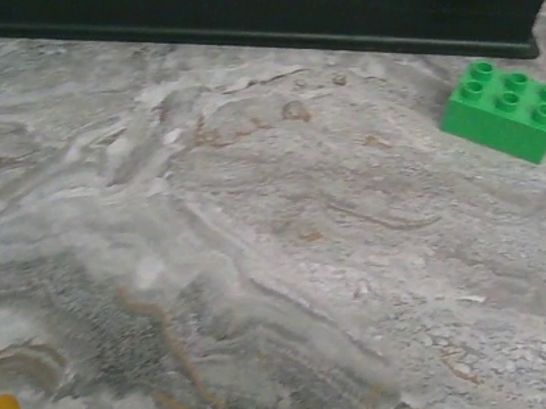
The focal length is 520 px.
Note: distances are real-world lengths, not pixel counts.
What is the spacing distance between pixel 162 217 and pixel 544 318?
15.4cm

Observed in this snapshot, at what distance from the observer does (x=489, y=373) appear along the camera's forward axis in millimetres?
176

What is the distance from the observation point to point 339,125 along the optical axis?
0.836 ft

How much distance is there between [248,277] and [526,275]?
0.11 m

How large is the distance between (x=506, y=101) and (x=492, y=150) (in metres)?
0.02

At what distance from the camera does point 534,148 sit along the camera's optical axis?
9.15 inches

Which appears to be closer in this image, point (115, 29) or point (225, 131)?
point (225, 131)

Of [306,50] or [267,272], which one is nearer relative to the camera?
[267,272]

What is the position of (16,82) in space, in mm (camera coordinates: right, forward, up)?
(-136, 278, 65)

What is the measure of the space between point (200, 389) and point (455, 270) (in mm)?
107

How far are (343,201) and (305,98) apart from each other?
0.07m

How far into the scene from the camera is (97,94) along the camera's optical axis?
0.27m

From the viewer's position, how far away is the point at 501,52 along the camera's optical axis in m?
0.28

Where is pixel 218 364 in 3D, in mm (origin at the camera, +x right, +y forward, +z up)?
(-19, 179, -56)

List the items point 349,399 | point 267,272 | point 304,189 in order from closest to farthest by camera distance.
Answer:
point 349,399 → point 267,272 → point 304,189

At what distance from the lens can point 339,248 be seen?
0.21 metres

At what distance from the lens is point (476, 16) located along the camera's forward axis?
273 millimetres

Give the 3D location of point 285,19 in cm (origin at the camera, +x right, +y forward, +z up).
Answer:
(0.7, 28.3, 9.9)

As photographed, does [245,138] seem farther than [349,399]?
Yes

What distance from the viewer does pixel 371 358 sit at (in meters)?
0.18

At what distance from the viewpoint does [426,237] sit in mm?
212

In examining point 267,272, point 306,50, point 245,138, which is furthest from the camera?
point 306,50

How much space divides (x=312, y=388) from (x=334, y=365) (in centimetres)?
1.1
